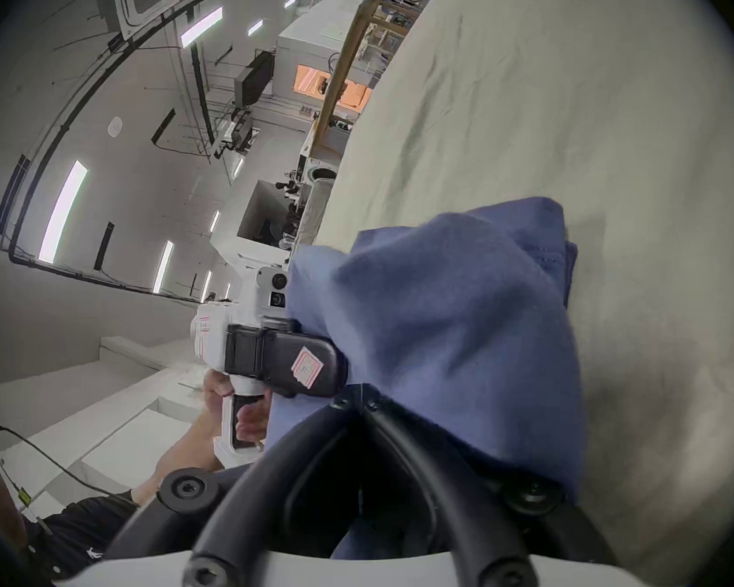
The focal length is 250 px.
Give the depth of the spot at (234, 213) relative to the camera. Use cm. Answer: Close to 613.8 cm.
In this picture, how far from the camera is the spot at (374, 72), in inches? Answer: It's 184.5 in away.
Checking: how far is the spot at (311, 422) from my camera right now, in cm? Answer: 8.0 cm.
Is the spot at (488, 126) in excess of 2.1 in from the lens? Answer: yes
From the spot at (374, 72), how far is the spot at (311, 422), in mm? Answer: About 7271 mm, straight-line.
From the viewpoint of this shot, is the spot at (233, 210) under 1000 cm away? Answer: yes
